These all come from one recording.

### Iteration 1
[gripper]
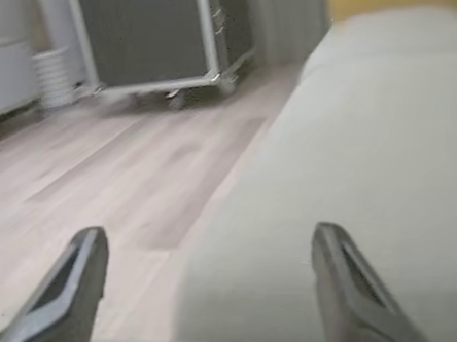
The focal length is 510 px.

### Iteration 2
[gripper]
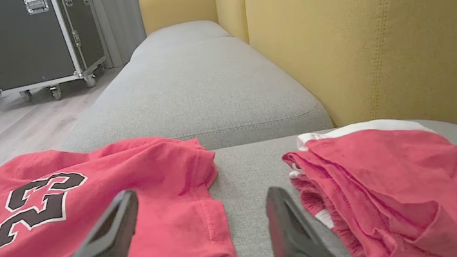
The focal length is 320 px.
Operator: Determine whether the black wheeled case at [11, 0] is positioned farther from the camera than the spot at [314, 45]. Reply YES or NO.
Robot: YES.
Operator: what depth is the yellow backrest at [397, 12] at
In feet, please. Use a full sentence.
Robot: The camera depth at the yellow backrest at [397, 12] is 1.7 ft.
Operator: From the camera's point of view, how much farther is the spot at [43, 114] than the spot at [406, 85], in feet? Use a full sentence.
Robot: In this image, the spot at [43, 114] is behind the spot at [406, 85] by roughly 5.3 ft.
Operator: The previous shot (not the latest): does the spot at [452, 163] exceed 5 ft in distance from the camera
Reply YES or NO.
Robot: NO.
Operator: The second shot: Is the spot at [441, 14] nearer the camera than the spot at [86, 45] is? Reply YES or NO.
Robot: YES.
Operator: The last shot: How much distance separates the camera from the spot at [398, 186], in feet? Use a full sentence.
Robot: The camera is separated from the spot at [398, 186] by 0.7 ft.
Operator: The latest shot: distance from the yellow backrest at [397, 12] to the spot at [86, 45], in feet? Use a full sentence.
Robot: Measured point to point, the yellow backrest at [397, 12] and the spot at [86, 45] are 8.7 ft apart.
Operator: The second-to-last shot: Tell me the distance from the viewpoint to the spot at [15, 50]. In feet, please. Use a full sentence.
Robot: The distance from the camera to the spot at [15, 50] comes out to 9.1 ft.
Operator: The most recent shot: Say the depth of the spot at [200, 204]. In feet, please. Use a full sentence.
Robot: The camera sees the spot at [200, 204] at a depth of 0.9 ft.
